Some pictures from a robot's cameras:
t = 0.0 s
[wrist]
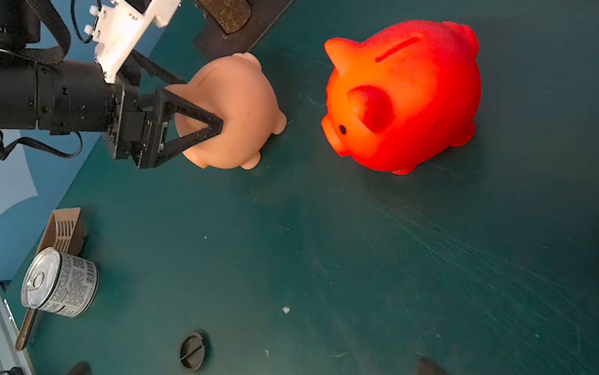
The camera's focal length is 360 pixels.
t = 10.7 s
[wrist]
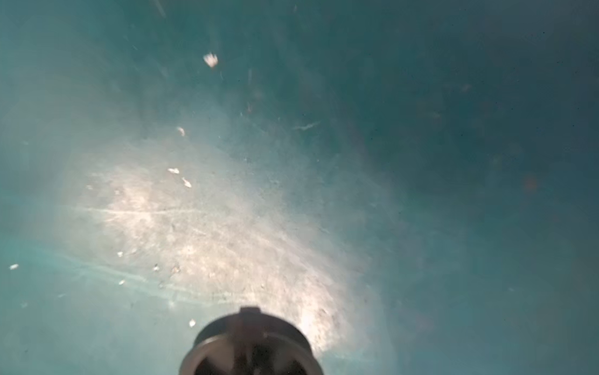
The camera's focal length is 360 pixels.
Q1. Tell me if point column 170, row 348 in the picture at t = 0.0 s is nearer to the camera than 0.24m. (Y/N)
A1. N

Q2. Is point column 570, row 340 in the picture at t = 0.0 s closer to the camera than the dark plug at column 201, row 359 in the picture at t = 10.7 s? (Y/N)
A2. N

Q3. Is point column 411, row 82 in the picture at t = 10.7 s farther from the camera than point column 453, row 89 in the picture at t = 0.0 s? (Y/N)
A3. N

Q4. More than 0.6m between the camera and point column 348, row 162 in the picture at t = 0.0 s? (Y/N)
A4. N

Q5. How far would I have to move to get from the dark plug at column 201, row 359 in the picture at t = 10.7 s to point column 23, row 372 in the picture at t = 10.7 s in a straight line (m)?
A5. 0.208m

